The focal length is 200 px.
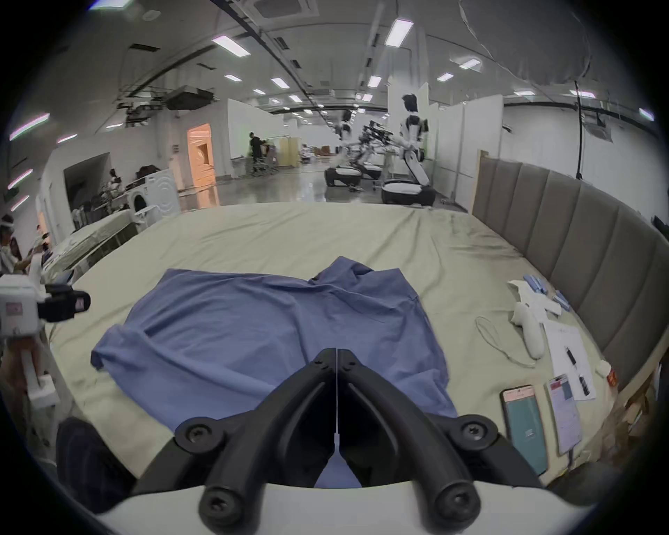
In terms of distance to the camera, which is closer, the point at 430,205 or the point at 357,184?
the point at 430,205

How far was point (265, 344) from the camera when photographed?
0.924 ft

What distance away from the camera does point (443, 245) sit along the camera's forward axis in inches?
23.00

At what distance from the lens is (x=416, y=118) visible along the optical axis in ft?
5.700

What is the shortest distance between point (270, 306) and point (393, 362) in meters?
0.234

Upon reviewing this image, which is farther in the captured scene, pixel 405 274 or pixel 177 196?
pixel 177 196

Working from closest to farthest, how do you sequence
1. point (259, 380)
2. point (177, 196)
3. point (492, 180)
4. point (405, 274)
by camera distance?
point (259, 380), point (405, 274), point (492, 180), point (177, 196)

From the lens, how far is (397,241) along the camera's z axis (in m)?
0.601

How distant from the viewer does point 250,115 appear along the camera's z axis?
607.9cm

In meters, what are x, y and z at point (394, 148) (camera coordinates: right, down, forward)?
(1.129, -2.259, 3.217)

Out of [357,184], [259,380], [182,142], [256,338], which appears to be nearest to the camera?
[259,380]

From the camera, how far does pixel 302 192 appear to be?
135.50 inches

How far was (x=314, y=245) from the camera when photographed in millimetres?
581

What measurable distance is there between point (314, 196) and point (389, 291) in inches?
121.61

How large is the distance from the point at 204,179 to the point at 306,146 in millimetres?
4282

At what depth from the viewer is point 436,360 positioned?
25.3 centimetres

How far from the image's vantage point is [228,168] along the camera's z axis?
599.1 cm

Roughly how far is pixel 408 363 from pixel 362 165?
511.2 centimetres

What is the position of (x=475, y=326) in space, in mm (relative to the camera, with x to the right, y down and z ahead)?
(268, 111, 307)

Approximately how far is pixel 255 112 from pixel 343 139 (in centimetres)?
602.1

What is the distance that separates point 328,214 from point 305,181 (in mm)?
4254

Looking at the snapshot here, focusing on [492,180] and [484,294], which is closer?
[484,294]

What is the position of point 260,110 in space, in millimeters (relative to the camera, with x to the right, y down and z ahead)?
(-3069, -6509, 6172)
